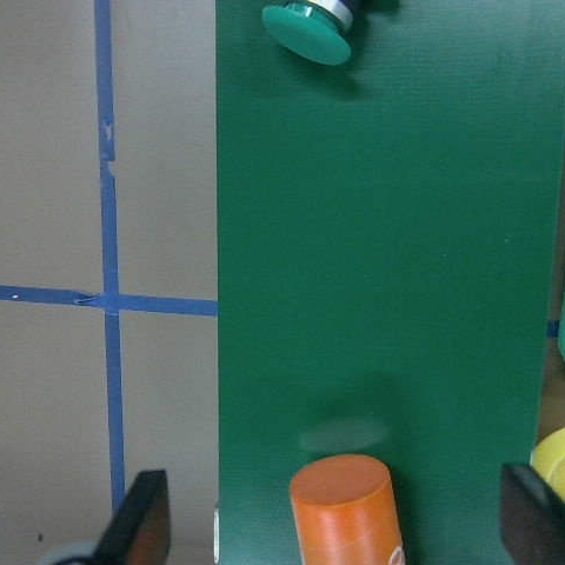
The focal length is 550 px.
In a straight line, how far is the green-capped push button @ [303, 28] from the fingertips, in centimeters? I'd put it at 17.1cm.
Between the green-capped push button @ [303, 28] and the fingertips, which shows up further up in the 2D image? In the 2D image, the green-capped push button @ [303, 28] appears further up.
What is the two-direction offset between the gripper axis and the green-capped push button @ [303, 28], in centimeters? The gripper should go 0.7cm left and 15.2cm up.
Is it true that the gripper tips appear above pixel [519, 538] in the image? Yes.
